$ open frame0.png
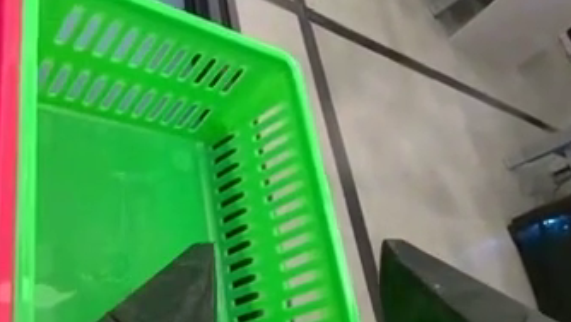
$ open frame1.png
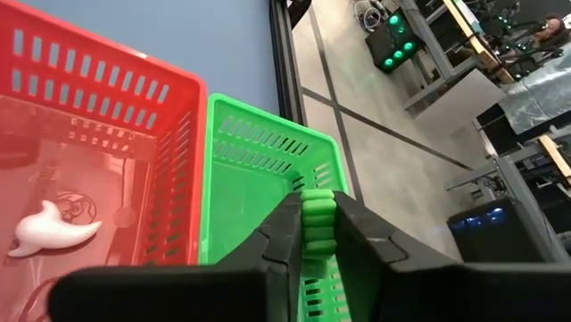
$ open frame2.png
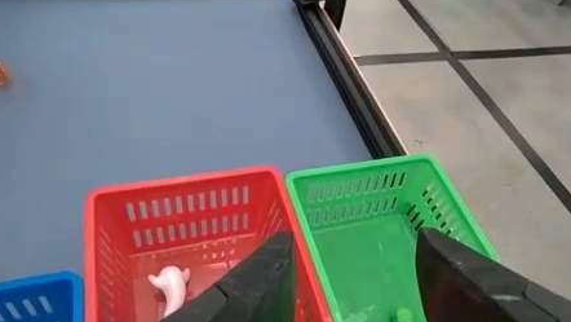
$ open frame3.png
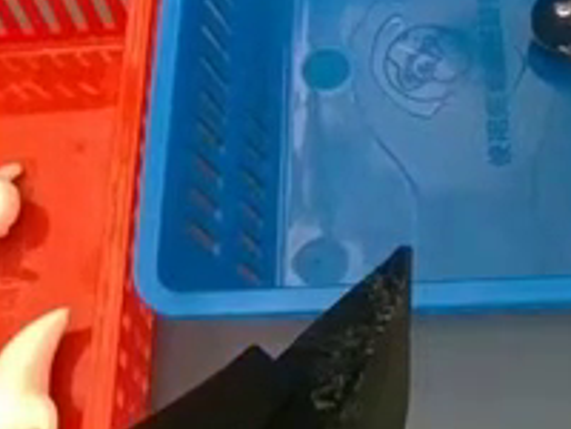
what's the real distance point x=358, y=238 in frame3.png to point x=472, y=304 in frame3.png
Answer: About 6.8 cm apart.
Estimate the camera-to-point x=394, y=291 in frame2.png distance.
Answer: About 28.2 cm.
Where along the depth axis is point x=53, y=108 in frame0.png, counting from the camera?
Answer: The camera is 20.5 cm from point x=53, y=108 in frame0.png.
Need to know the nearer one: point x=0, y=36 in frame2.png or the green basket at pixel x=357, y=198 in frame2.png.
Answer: I'd say the green basket at pixel x=357, y=198 in frame2.png.
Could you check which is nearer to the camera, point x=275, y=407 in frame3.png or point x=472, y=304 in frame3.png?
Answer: That's point x=275, y=407 in frame3.png.
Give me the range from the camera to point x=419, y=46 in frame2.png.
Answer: It's about 212.0 cm away.
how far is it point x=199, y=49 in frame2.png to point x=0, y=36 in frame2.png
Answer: Estimated: 18.3 cm.
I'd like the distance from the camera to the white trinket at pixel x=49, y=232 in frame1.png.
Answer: That's 13.7 cm.
